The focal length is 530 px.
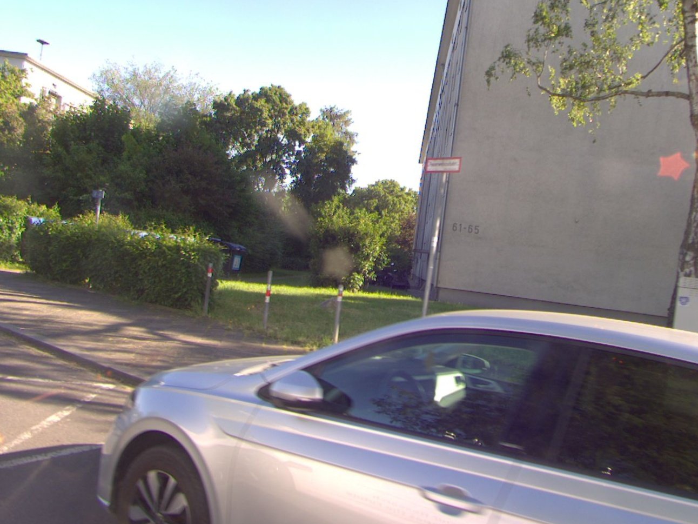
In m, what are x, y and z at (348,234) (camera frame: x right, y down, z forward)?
(0.01, -0.97, 19.50)

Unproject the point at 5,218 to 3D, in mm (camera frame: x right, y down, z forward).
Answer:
(-9369, -1144, 15630)

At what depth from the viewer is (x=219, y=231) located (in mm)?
24128

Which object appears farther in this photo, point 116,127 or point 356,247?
point 116,127

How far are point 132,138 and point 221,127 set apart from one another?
20084mm

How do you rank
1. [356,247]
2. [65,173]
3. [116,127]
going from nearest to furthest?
[356,247], [65,173], [116,127]

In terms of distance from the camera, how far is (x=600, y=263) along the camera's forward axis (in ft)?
64.4

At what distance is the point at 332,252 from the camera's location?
19.9 m

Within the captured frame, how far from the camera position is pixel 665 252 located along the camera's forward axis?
1939 centimetres

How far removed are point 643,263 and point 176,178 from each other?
18664 millimetres

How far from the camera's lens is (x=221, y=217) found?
81.5 ft

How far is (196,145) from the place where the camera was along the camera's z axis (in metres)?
24.2

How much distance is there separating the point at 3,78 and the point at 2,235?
39291 millimetres

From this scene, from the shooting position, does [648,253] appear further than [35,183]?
No

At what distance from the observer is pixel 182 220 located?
73.3ft

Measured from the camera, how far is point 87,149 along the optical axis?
990 inches

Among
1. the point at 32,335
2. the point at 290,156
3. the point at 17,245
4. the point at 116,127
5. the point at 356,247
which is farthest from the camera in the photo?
the point at 290,156

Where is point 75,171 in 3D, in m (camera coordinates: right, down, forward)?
(-11.07, -3.55, 23.01)

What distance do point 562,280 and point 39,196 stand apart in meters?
21.9

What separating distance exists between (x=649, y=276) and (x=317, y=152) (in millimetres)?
35958

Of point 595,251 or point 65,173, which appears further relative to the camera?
point 65,173

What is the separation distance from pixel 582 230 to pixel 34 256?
1759 cm

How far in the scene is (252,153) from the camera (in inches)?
1815
